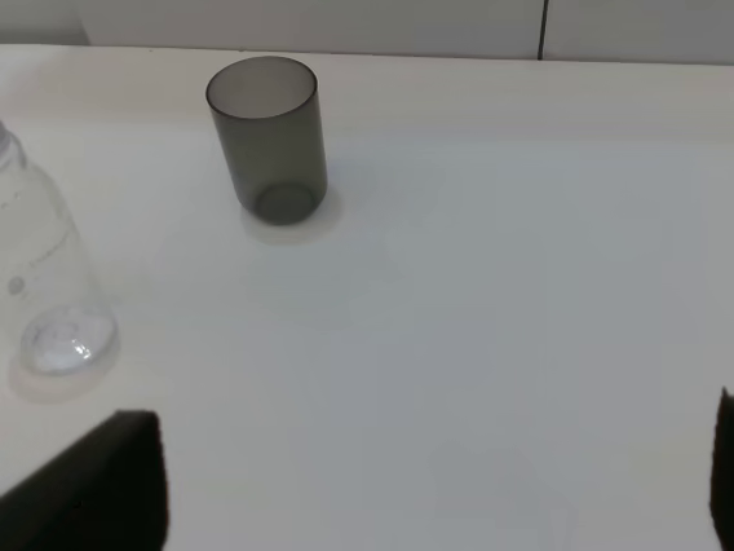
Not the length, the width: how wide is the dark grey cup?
Measured across, the dark grey cup comes to 6.2 cm.

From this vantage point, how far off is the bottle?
The bottle sits 40.4 cm from the camera.

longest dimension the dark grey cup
The overall length of the dark grey cup works out to 10.7 cm.

